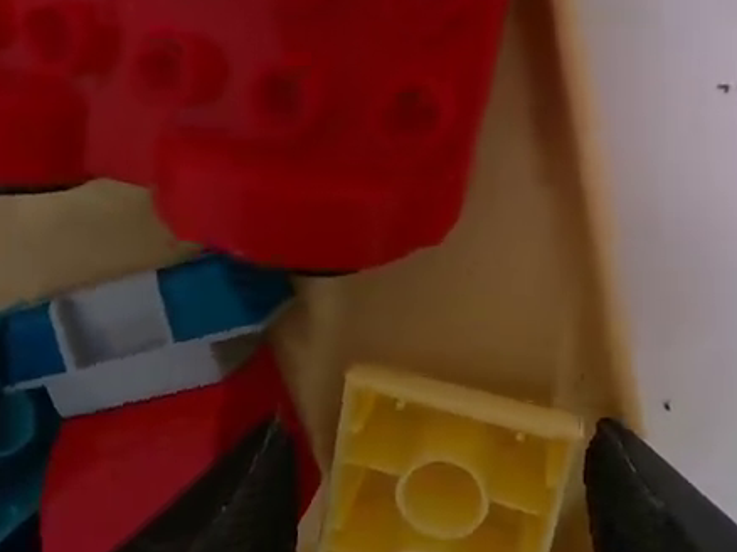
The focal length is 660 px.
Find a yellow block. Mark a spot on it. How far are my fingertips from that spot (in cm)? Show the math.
Where the fingertips would meet: at (436, 458), depth ≈ 9.5 cm
Yellow block: at (445, 504), depth ≈ 9.6 cm
Ahead = object depth - fingertip depth = 9.6 - 9.5 = 0.1 cm
Right of the fingertips ≈ 0.1 cm
Down from the fingertips ≈ 0.7 cm
Distance = √(ahead² + right² + down²) = √(0.1² + 0.1² + 0.7²) = 0.7 cm
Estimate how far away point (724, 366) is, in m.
0.105
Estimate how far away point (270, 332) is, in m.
0.114
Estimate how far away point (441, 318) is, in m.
0.108
